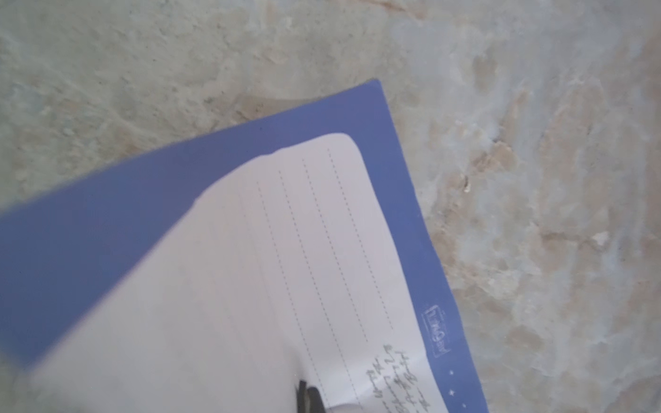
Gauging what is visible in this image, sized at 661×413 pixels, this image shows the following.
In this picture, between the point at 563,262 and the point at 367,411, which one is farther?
the point at 563,262

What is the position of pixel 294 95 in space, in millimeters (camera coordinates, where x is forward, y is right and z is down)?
(93, -11, -30)

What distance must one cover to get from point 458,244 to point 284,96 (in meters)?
0.075

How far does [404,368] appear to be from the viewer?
10.3 cm

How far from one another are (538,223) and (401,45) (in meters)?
0.080

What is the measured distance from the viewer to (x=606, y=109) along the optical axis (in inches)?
5.41

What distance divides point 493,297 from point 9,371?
146 mm

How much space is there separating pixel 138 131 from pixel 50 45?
1.03 inches

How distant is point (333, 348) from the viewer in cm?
9.4

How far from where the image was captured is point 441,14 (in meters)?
0.110

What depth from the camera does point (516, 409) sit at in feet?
0.408

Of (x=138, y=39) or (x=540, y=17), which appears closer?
(x=138, y=39)

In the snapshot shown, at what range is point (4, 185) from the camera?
0.224 ft

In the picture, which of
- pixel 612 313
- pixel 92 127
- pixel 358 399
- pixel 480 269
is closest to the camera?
pixel 92 127

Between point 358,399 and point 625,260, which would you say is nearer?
point 358,399

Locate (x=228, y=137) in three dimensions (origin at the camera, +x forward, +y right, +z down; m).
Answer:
(0.086, -0.029, -0.018)

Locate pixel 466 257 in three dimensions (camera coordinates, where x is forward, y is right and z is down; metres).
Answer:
(0.115, 0.047, 0.017)

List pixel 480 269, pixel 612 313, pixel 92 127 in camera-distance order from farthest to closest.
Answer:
pixel 612 313 > pixel 480 269 > pixel 92 127

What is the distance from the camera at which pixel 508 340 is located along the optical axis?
0.401ft

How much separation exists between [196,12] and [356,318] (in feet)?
0.306

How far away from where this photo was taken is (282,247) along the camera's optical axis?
91 mm

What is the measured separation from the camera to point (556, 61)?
128mm
